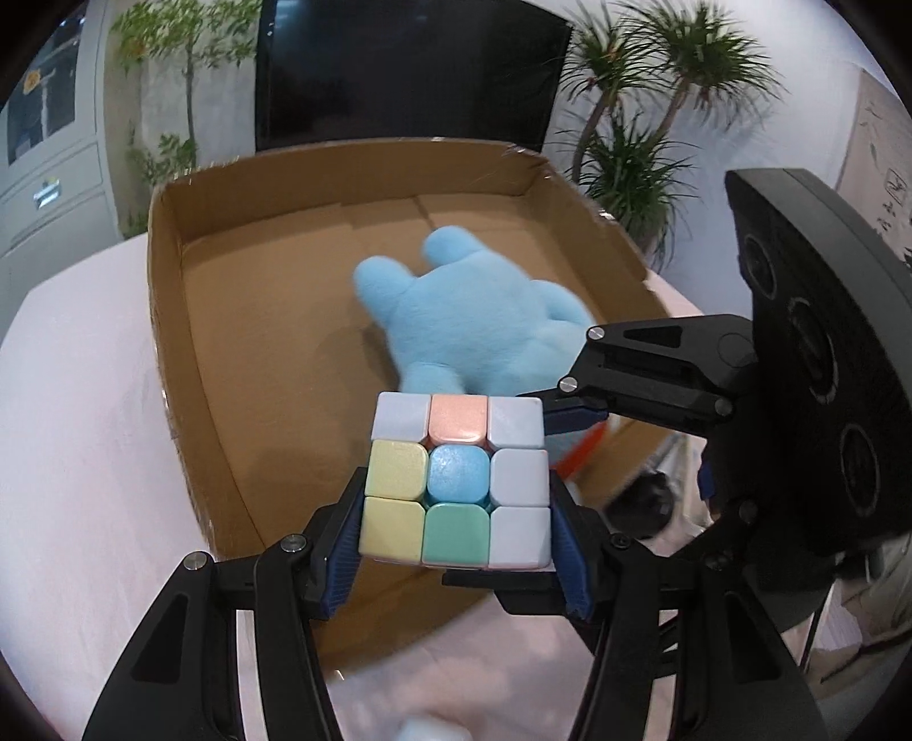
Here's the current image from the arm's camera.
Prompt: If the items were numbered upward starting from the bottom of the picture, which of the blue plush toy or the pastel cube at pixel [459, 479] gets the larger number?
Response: the blue plush toy

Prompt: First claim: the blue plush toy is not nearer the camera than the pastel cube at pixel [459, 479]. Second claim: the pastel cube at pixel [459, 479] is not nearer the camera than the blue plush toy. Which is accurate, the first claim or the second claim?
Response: the first claim

